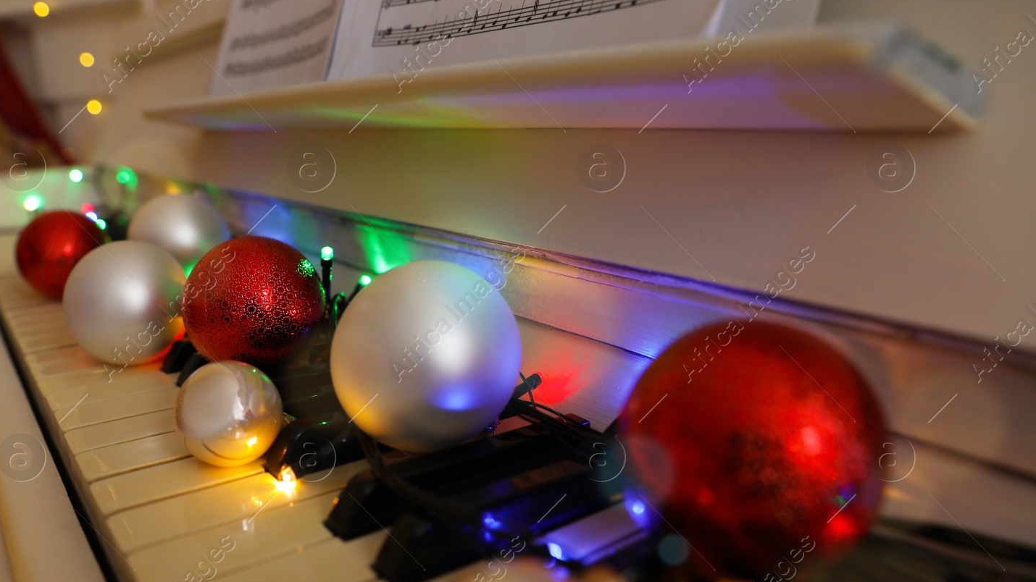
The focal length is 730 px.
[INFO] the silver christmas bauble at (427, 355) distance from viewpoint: 224 millimeters.
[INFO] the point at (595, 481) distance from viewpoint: 226 millimeters.
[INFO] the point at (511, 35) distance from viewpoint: 281 millimeters.
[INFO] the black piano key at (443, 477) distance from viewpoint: 225 millimeters.
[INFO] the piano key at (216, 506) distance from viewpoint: 233 millimeters.
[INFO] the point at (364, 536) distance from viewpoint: 218 millimeters.
